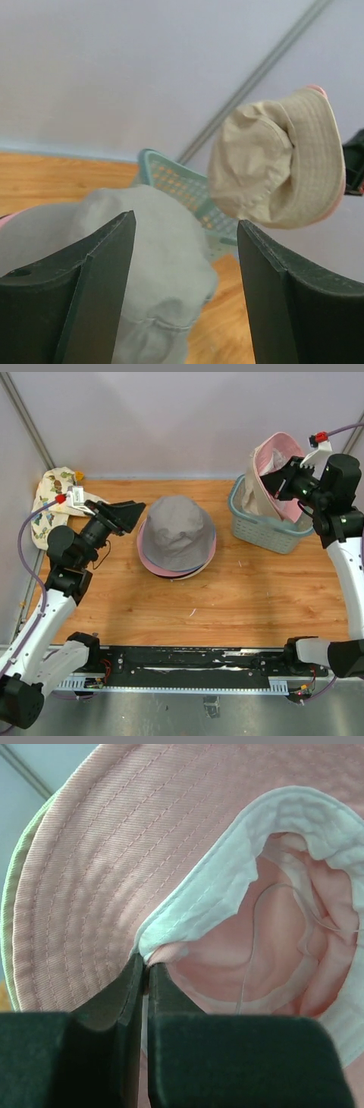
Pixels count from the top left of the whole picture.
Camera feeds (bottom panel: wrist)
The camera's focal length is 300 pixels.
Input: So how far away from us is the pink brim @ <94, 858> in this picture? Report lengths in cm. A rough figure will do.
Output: Around 11 centimetres.
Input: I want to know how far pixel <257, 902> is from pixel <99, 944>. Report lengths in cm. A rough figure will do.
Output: Approximately 10 centimetres.
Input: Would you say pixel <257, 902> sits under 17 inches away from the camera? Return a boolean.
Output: True
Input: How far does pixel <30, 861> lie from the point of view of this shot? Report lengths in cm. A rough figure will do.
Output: Estimated at 10 centimetres.
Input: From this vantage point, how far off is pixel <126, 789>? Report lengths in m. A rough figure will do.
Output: 0.11 metres or so.
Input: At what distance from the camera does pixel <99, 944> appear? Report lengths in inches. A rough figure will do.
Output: Roughly 5 inches.
